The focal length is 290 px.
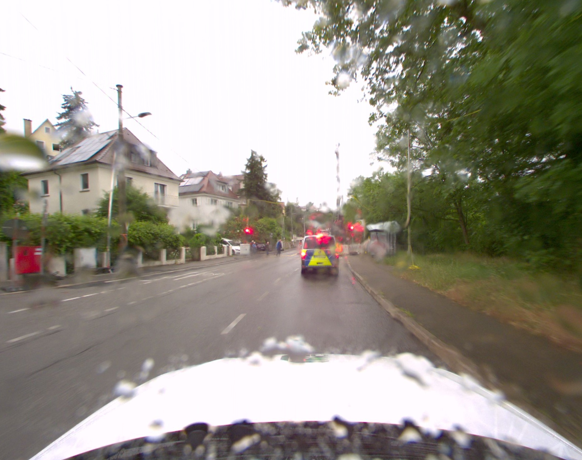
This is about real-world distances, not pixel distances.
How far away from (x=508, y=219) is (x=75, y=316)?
9.99 m

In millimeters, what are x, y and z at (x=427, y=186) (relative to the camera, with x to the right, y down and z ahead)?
(8087, -2513, 17153)

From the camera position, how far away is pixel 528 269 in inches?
223

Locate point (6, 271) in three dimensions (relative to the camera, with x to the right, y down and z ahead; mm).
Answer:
(-10235, 1488, 10823)

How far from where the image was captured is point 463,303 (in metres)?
5.95

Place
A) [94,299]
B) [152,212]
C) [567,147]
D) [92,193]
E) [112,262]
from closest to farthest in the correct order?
1. [567,147]
2. [94,299]
3. [112,262]
4. [152,212]
5. [92,193]

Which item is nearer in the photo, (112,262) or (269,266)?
(112,262)

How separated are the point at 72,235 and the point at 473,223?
15.7 metres

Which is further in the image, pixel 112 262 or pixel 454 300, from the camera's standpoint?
pixel 112 262

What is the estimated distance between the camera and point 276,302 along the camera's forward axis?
7318mm

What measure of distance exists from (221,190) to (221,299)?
1615 inches

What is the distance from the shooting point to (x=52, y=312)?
630 cm

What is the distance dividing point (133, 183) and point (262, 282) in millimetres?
22322

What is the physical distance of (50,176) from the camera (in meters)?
27.3

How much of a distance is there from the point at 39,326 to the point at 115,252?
10807mm

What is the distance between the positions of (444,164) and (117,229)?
15104mm

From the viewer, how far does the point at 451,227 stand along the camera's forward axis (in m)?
23.8

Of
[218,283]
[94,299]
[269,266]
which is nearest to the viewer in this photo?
[94,299]

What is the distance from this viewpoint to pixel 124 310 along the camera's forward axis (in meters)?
6.50

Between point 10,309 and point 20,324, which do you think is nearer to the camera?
point 20,324

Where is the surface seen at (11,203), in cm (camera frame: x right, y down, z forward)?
(-1778, -166, 1930)

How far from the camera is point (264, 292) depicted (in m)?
8.79

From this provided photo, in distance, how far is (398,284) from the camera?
357 inches
